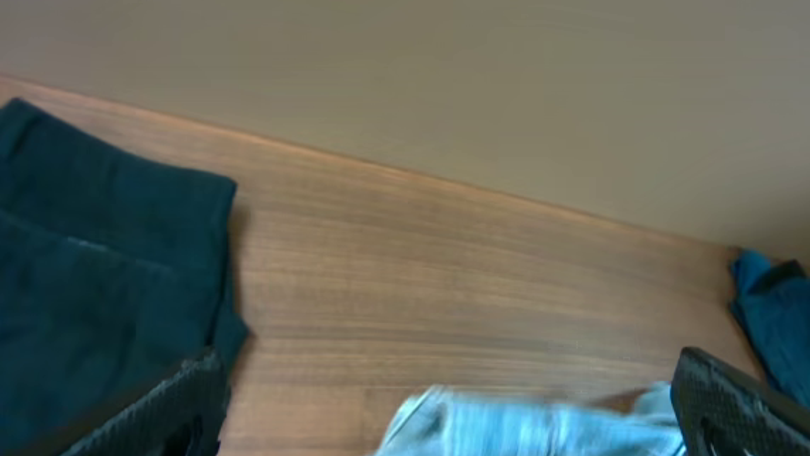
Which side edge of the image, right or left, would the dark garment at pixel (x=118, y=283) reach if pushed sideways along the longest route out?
A. left
B. right
B.

With pixel x increasing to the right, is the dark garment at pixel (x=118, y=283)'s x-coordinate minus the image centre's x negative or positive?
A. positive
B. negative
B.

